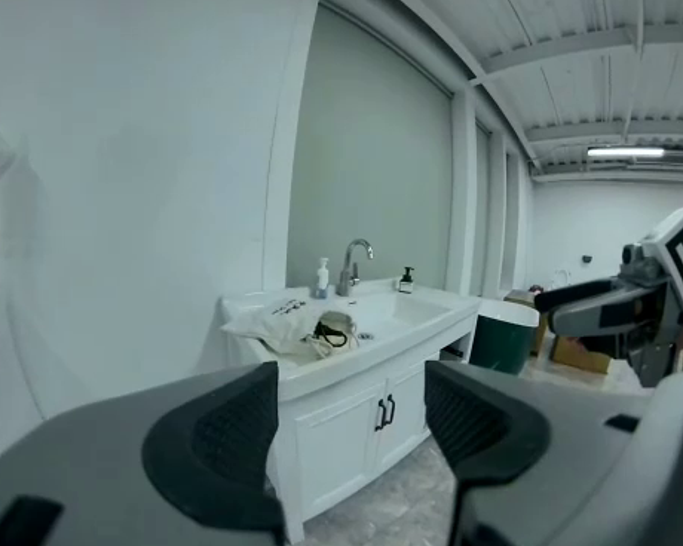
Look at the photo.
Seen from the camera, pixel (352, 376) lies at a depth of 0.527 m.
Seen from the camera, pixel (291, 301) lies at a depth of 0.652 m.
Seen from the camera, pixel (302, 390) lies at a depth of 0.408 m.
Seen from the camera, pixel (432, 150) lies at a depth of 1.656 m.
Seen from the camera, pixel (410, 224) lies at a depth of 1.578 m.
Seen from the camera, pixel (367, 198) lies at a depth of 1.301 m.
